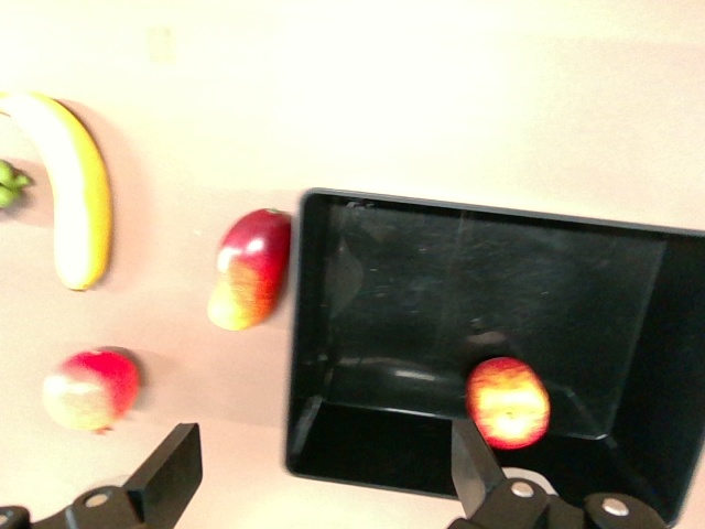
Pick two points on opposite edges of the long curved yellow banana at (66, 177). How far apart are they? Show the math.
Real span ≈ 17.1 cm
Endpoints: (36, 93), (101, 274)
Span in the image = √((101 − 36)² + (274 − 93)²) = 192 px
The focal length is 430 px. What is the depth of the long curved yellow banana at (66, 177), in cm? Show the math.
Depth = focal length × real span ÷ span in the image = 430 × 17.1 ÷ 192 = 38.3 cm
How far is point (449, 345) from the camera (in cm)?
41.9
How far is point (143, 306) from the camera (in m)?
0.440
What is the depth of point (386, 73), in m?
0.362
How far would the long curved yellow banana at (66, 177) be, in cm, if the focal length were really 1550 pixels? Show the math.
Depth = focal length × real span ÷ span in the image = 1550 × 17.1 ÷ 192 = 138.0 cm
